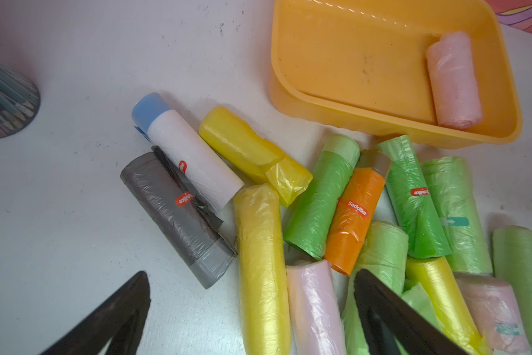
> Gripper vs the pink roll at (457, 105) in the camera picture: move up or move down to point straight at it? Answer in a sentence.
For pointing at the pink roll at (457, 105), the required shift in the wrist image is up.
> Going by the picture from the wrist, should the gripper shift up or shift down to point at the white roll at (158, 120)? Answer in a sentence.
Per the wrist feed, pointing the jaws at the white roll at (158, 120) needs a move up.
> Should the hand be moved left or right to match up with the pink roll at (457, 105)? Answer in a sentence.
For alignment with the pink roll at (457, 105), the direction of travel is right.
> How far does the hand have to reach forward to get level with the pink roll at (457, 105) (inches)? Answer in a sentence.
Along the gripper's pointing direction, the pink roll at (457, 105) lies ahead of the fingertips by 10in.
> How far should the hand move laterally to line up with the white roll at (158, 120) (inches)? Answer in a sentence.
The lateral shift required before the jaws line up with the white roll at (158, 120) is 4in left.
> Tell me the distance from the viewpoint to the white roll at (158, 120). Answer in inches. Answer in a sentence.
The distance between the lens and the white roll at (158, 120) is 9in.
